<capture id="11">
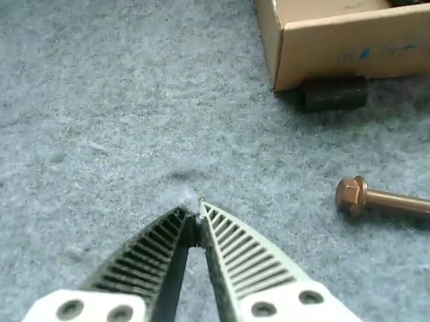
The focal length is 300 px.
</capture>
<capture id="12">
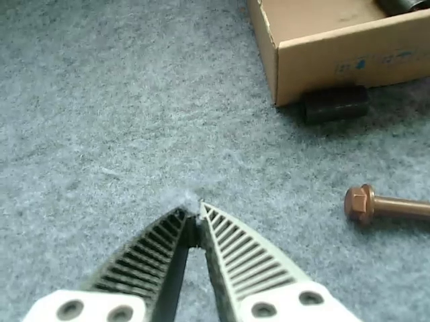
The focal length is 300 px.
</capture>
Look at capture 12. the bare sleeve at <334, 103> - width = 1.8 cm
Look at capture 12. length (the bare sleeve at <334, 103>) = 3.5 cm
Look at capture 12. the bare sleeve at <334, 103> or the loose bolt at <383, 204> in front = the loose bolt
